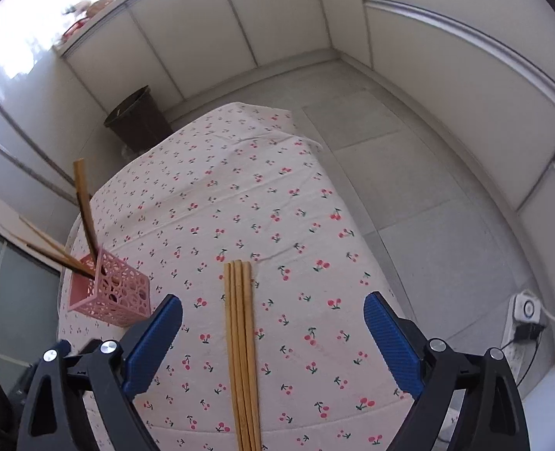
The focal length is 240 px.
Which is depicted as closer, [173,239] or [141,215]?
[173,239]

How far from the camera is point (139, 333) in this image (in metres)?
0.075

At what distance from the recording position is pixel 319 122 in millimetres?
786

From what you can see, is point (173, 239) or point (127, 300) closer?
point (127, 300)

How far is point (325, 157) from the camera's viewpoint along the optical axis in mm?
693

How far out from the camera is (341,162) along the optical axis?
0.664 meters

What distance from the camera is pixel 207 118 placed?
0.484 meters

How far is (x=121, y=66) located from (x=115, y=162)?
48.4cm

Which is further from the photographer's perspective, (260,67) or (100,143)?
(260,67)

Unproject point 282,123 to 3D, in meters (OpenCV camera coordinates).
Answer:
(0.011, -0.215, 0.470)

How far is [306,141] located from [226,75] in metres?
0.910

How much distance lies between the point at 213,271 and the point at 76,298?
200 mm

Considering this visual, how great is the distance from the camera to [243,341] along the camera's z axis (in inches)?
9.06

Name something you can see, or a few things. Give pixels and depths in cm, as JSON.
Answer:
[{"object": "tabletop", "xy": [317, 192], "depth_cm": 30.6}]

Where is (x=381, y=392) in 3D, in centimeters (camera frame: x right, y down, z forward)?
(10.0, 15.6, 16.9)

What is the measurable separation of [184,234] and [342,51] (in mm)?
1125

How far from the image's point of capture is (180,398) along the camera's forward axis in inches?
8.38

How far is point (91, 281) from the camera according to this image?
259 mm
